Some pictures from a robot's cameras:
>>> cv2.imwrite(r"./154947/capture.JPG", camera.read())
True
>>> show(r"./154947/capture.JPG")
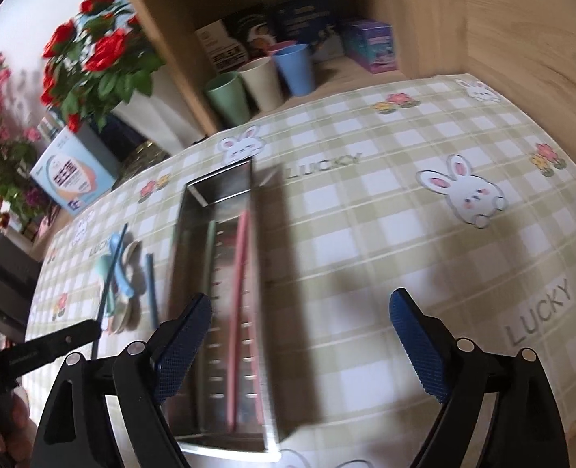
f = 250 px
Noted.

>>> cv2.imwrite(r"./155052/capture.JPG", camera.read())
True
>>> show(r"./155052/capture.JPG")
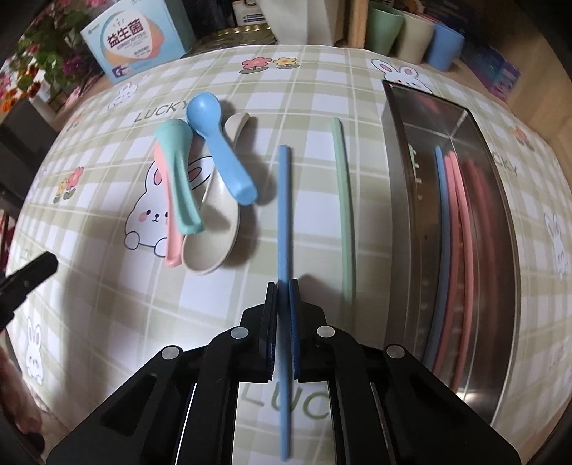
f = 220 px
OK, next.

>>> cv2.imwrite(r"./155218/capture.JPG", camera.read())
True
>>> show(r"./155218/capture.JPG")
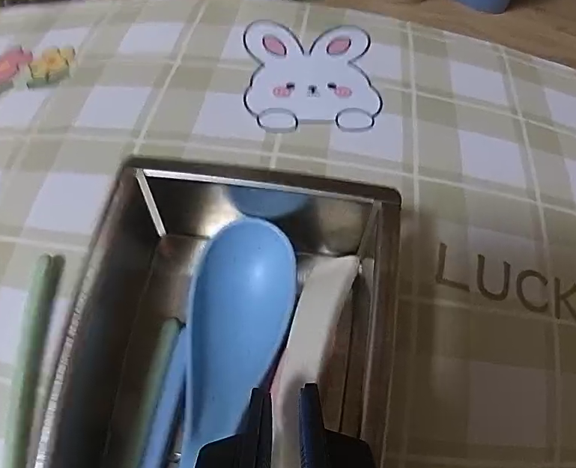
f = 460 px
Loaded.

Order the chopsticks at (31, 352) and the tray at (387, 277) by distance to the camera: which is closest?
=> The tray
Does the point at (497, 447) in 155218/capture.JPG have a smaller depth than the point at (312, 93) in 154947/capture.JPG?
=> Yes
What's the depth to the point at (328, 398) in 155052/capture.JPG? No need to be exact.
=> 103 mm
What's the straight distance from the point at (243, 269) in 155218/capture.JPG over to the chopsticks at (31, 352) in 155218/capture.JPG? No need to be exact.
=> 91 mm
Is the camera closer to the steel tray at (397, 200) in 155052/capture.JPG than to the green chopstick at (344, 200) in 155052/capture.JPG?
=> Yes
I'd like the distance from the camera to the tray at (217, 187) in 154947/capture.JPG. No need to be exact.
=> 298 mm
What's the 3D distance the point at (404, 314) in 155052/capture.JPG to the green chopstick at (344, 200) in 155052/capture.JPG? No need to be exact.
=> 85 mm
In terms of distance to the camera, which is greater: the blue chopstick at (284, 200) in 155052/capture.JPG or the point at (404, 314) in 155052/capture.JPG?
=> The blue chopstick at (284, 200) in 155052/capture.JPG
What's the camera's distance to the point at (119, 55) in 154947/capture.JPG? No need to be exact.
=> 226 mm
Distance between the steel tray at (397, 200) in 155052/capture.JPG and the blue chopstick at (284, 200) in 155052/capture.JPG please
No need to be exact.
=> 75 mm
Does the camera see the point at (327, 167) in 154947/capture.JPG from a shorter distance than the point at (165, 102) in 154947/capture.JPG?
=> Yes
